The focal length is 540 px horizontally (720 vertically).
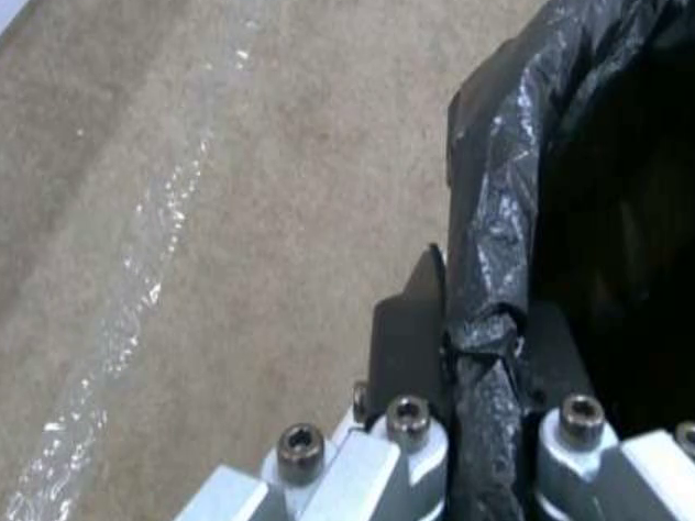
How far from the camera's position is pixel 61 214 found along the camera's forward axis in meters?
0.586

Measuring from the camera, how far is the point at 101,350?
53.0cm

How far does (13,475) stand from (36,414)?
0.134 feet

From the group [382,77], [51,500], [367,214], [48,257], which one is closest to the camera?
[51,500]

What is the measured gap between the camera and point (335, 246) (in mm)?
616

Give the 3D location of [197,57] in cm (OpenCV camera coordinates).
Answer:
(-18.4, -19.0, 70.8)

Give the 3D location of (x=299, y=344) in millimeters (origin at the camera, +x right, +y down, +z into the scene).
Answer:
(-46, 65, 559)

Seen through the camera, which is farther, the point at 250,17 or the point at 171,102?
the point at 250,17

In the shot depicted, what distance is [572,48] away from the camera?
0.139m

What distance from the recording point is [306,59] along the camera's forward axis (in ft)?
2.419

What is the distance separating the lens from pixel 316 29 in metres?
0.766

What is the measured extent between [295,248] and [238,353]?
0.112 m

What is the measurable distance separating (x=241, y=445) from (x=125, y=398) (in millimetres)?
110

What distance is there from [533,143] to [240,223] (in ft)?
1.680

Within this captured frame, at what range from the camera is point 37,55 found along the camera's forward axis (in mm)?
669

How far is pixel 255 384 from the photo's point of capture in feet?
1.757

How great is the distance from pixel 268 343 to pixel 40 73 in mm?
363

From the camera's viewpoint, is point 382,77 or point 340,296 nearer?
point 340,296

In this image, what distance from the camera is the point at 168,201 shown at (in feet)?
2.004

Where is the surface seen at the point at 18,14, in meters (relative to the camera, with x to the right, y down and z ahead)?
(-0.371, -0.209, 0.665)

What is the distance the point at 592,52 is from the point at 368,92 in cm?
59.8

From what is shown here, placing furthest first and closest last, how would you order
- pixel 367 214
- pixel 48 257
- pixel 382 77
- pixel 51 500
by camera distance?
pixel 382 77, pixel 367 214, pixel 48 257, pixel 51 500
